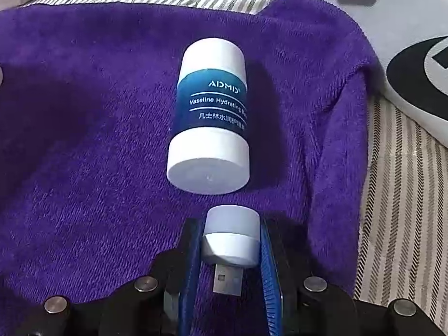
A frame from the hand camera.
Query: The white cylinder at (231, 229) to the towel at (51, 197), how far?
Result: Around 10.3cm.
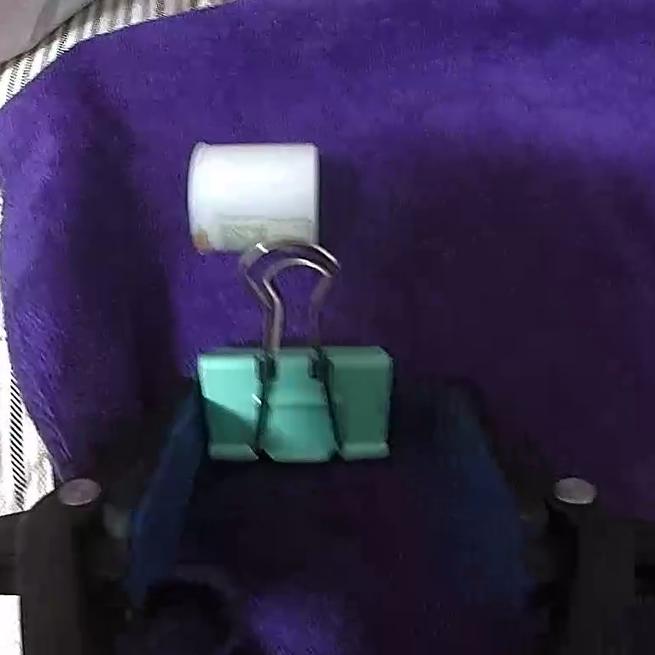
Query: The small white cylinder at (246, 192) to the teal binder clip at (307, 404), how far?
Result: Around 5.2cm.
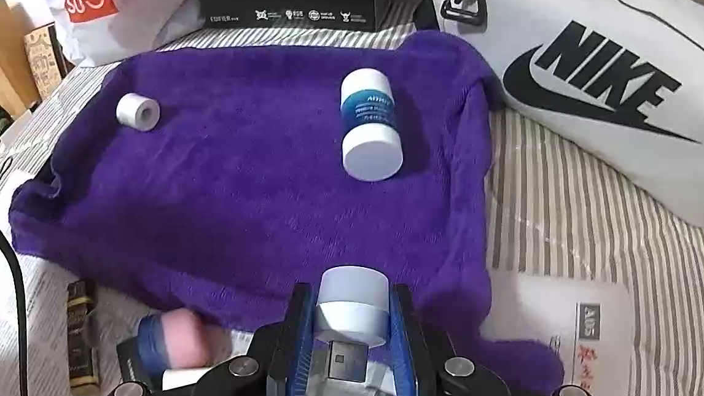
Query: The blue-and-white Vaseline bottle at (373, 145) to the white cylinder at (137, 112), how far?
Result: Around 20.6cm.
